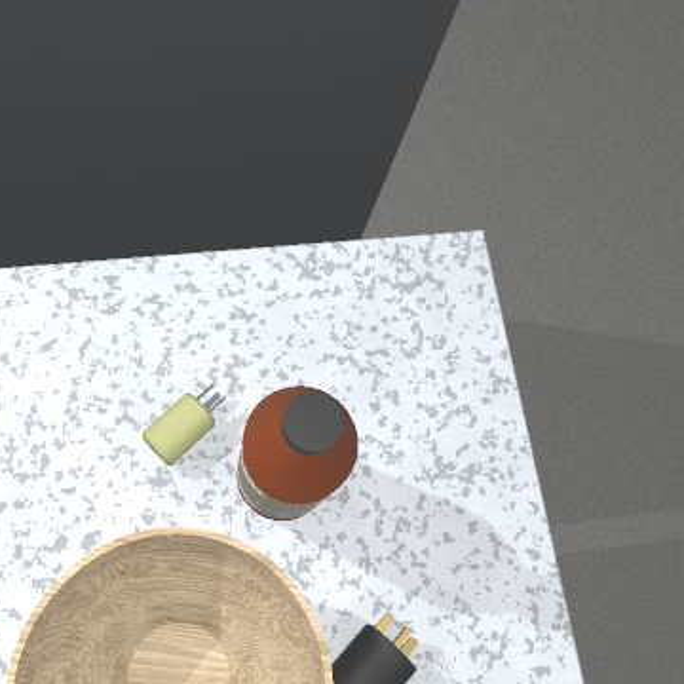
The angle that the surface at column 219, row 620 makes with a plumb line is 39 degrees.
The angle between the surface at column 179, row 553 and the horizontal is 65 degrees.
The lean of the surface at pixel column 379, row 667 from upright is 89 degrees.
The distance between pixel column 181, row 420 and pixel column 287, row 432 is 173mm.
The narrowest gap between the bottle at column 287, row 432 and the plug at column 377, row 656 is 82mm.
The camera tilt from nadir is 20 degrees.
